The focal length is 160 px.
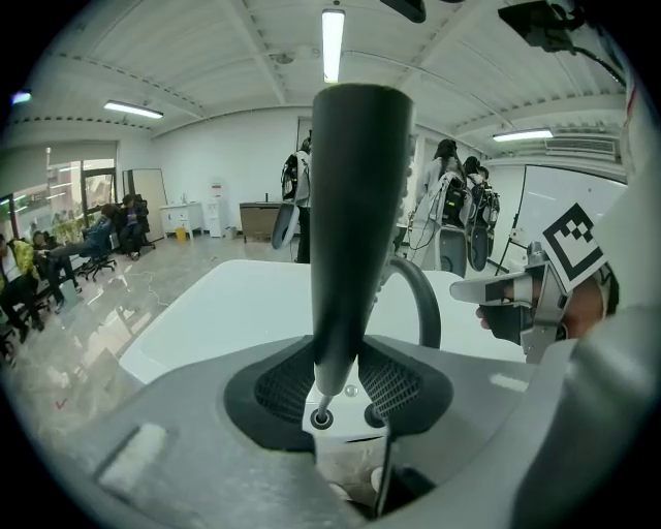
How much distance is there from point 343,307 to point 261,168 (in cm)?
349.2

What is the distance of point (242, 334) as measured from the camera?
59.7cm

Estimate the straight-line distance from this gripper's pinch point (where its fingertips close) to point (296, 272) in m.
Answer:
0.74

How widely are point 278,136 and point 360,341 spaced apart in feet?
11.81

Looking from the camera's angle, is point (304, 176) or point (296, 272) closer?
point (296, 272)

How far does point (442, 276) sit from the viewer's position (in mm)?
892

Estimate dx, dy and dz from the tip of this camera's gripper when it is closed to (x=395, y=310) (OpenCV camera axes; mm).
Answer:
(356, 246, 783)

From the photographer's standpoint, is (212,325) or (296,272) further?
(296,272)

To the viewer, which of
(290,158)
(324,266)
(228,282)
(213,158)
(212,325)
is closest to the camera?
(324,266)

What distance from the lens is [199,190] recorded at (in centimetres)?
262.5

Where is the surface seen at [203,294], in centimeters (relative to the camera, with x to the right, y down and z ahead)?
(-56.0, 14.5, 54.6)

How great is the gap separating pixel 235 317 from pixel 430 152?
4389mm

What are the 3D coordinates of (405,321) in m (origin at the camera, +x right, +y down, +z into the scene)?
(0.425, 0.367, 0.864)

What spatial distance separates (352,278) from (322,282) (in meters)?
0.01

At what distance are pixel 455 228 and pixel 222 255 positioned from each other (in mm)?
2920

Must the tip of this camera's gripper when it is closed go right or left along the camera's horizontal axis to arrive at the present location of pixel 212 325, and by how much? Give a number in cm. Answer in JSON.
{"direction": "left", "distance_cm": 54.3}

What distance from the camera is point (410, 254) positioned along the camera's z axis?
46.82 inches

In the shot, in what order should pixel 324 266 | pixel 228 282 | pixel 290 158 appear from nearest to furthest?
pixel 324 266, pixel 228 282, pixel 290 158

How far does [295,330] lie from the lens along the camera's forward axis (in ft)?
2.16

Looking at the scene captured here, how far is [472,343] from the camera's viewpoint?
580 millimetres

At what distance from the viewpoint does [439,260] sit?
1094mm

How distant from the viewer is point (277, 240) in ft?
4.46

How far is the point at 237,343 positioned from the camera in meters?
0.56

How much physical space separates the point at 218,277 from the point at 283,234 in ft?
2.39

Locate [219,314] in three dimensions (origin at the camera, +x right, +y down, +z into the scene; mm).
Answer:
(-530, 245, 602)

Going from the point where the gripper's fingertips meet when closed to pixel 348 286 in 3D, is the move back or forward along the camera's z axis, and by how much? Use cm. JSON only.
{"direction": "back", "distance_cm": 4.5}

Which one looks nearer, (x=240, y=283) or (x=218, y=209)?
(x=240, y=283)
